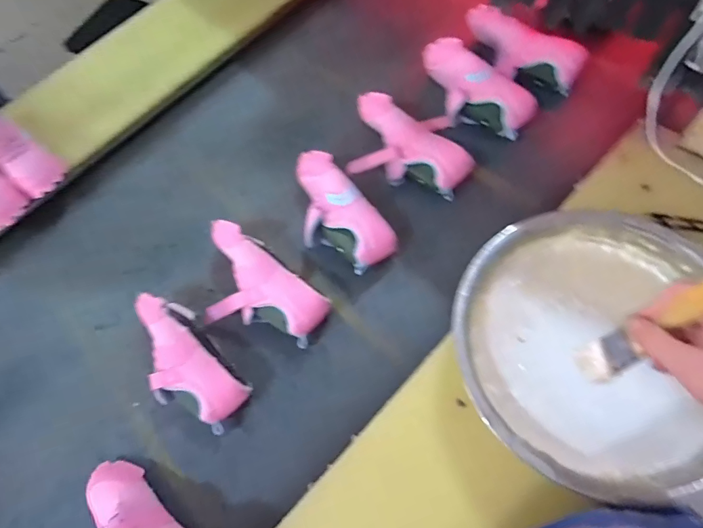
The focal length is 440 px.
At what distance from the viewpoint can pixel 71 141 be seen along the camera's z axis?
0.95 metres

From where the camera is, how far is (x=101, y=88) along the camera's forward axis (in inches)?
37.74

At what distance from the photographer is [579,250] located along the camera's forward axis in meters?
0.62

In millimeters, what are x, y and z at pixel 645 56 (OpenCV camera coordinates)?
(516, -364, 774)

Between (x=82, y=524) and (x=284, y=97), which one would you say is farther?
(x=284, y=97)

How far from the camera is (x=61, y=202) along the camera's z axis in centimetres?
90.9

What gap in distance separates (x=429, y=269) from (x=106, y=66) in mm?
822

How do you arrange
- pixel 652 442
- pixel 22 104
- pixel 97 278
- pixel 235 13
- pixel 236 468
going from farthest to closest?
pixel 235 13 > pixel 22 104 > pixel 97 278 > pixel 236 468 > pixel 652 442

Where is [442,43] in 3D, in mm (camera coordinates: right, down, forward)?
(178, -429, 861)

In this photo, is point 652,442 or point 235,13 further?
point 235,13

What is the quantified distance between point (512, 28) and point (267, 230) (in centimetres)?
62.8

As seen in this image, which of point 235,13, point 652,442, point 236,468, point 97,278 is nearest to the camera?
point 652,442

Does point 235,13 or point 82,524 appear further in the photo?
point 235,13

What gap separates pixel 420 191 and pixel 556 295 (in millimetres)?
319

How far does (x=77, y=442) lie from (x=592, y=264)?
32.82 inches

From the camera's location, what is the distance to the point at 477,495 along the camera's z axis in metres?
0.56

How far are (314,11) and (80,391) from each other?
95.2 centimetres

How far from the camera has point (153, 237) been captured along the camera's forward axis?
2.760 ft

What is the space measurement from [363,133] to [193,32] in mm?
507

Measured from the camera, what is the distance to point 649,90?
671mm

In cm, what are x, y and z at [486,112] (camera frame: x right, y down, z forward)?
(24.9, -27.9, 81.3)

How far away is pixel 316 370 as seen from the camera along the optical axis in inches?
26.61

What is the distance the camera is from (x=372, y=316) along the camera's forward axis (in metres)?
0.71
